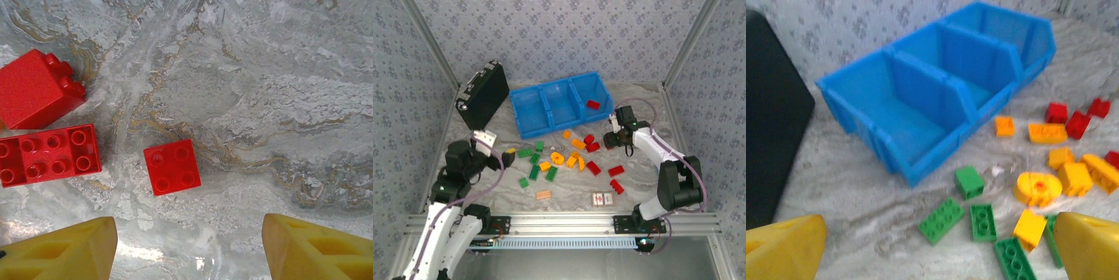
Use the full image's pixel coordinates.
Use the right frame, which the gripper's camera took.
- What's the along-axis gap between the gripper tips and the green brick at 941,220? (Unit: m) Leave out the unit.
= 0.174
